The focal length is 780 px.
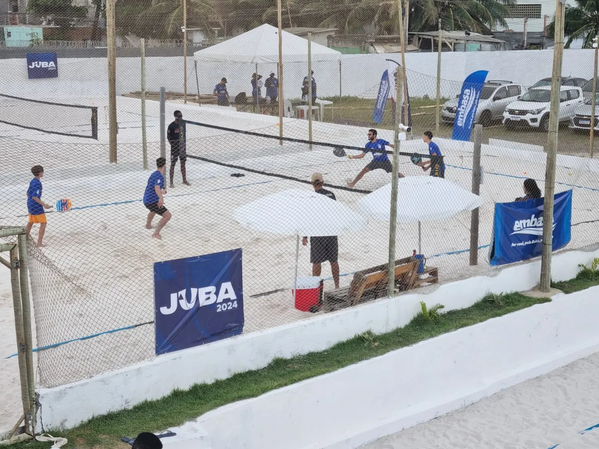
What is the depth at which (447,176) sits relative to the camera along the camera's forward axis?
55.5ft

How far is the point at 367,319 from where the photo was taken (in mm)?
8485

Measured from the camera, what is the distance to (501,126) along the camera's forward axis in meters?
23.6

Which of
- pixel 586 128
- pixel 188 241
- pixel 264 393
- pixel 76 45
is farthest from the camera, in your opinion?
pixel 76 45

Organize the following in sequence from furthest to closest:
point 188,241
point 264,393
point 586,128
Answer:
point 586,128, point 188,241, point 264,393

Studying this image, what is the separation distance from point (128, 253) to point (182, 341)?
4.17m

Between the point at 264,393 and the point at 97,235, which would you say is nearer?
the point at 264,393

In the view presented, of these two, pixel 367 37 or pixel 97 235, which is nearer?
pixel 97 235

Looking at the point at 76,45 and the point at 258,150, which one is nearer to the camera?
the point at 258,150

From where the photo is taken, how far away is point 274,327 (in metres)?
7.93

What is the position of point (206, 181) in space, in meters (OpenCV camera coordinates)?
(-1.88, -0.88, 15.69)

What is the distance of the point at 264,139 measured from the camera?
1983 cm

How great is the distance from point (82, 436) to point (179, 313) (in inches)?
58.1

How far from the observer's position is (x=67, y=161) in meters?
16.7

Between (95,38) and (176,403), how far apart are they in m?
27.9

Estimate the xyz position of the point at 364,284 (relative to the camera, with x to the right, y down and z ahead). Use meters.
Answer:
(0.74, 0.68, 8.80)

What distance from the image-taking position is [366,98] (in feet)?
92.5

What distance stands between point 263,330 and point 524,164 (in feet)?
40.0

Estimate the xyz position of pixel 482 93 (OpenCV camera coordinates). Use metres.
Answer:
(5.56, -3.98, 23.84)

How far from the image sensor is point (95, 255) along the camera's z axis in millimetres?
11005

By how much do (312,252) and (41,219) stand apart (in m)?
4.09

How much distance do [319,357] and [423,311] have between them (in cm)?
160

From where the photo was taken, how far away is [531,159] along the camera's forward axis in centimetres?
1865
